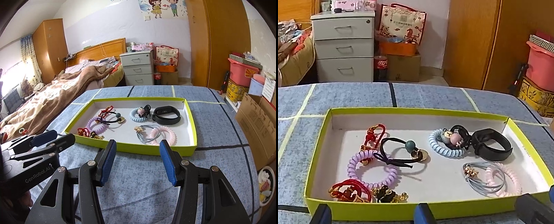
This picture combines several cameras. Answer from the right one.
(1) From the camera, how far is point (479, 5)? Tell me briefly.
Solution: 109.7 cm, roughly.
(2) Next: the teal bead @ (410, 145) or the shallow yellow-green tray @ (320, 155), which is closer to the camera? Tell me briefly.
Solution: The shallow yellow-green tray is closer.
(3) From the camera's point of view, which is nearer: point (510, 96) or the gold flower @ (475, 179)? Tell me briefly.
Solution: The closer one is the gold flower @ (475, 179).
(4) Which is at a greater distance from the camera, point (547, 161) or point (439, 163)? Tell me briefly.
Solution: Point (547, 161) is further.
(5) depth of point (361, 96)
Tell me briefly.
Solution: Its depth is about 36.6 cm.
